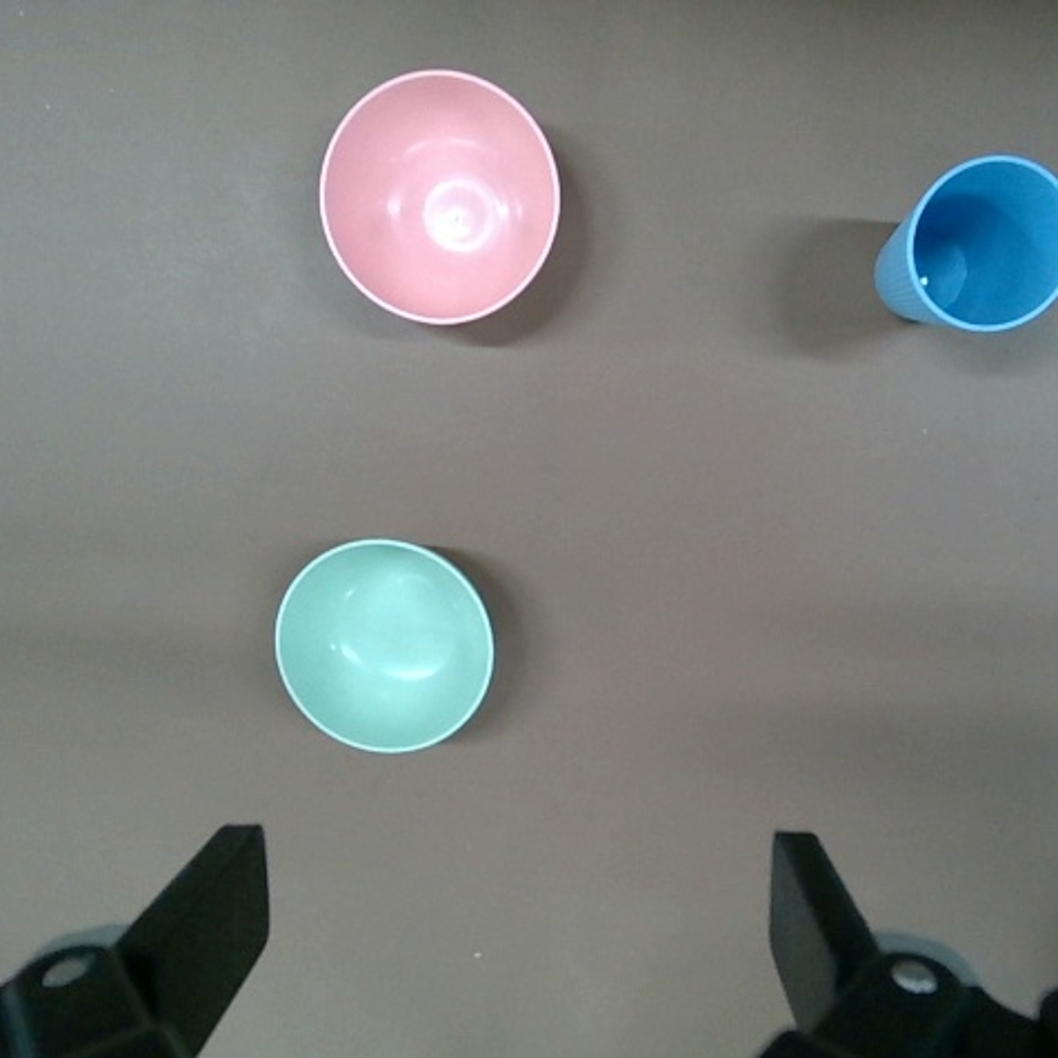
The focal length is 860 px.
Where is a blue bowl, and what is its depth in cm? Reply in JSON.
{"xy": [383, 627], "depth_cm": 57.7}
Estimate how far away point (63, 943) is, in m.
0.638
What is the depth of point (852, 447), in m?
0.545
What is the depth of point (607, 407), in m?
0.549
